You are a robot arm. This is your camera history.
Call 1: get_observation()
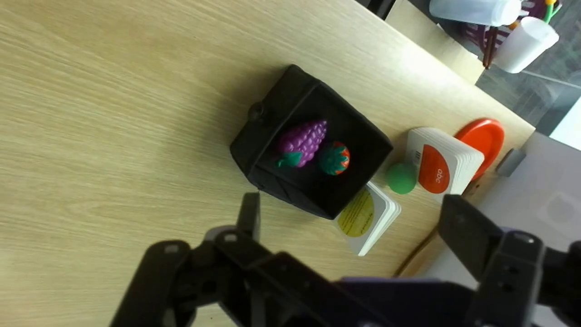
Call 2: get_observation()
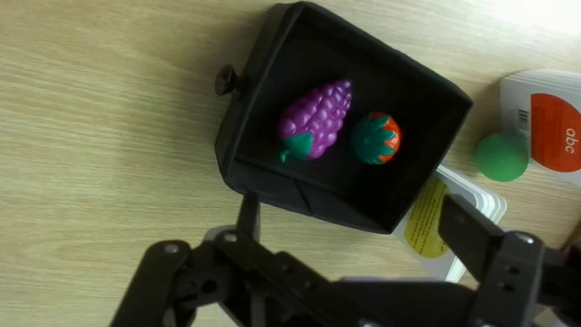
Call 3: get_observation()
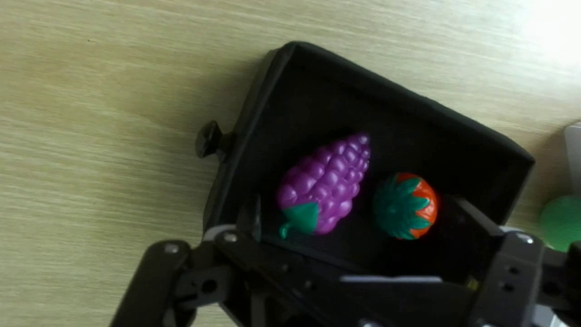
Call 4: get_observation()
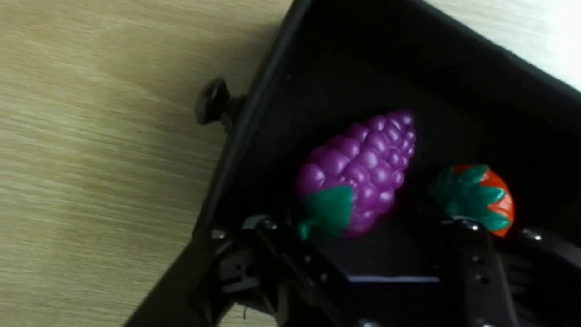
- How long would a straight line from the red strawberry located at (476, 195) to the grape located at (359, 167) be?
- Roughly 6.4cm.
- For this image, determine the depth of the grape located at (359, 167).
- Roughly 15.8cm.
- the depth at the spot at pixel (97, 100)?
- Roughly 18.5cm.
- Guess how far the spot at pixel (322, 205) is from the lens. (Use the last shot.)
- Roughly 15.5cm.
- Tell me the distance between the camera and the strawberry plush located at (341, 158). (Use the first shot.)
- Roughly 44.7cm.
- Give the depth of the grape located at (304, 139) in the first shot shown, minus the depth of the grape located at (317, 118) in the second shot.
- 14.4cm.
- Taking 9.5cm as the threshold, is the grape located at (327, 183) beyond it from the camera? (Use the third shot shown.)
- Yes.
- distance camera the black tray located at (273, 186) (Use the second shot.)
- Roughly 28.5cm.
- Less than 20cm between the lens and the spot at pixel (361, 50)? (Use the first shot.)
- No.
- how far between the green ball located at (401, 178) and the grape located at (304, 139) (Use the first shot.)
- Roughly 21.7cm.
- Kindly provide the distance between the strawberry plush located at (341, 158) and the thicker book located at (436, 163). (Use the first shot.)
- Roughly 16.3cm.
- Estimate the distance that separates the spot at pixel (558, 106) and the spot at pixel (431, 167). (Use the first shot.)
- Roughly 201.1cm.
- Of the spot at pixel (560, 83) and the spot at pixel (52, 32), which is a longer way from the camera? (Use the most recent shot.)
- The spot at pixel (52, 32).
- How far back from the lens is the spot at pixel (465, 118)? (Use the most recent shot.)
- Roughly 20.6cm.
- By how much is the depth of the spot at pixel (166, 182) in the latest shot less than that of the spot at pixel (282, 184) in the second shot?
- 10.4cm.
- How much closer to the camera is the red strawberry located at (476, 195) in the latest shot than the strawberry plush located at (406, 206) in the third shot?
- 5.5cm.
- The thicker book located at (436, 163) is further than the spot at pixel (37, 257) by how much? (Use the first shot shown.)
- Roughly 10.4cm.
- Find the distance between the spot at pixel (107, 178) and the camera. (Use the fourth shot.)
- Roughly 19.1cm.
